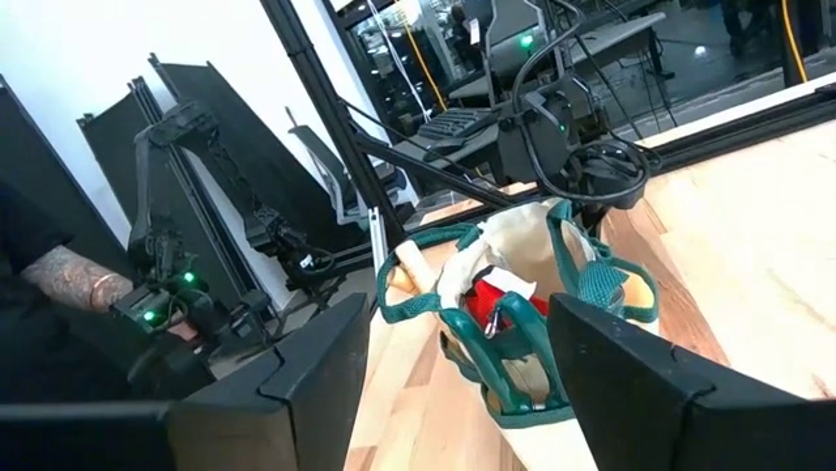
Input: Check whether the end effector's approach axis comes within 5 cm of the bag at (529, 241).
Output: no
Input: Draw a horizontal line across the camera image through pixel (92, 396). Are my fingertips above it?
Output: yes
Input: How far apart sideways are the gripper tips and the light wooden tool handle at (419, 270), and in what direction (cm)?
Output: left: 1.6 cm
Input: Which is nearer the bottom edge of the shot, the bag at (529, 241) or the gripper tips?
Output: the gripper tips
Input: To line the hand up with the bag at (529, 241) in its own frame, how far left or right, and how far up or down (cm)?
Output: right: 8.1 cm, down: 8.3 cm
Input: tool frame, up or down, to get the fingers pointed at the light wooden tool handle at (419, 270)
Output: down
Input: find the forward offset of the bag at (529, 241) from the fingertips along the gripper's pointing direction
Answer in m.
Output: 0.258 m
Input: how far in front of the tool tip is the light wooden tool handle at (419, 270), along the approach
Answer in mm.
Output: 196 mm
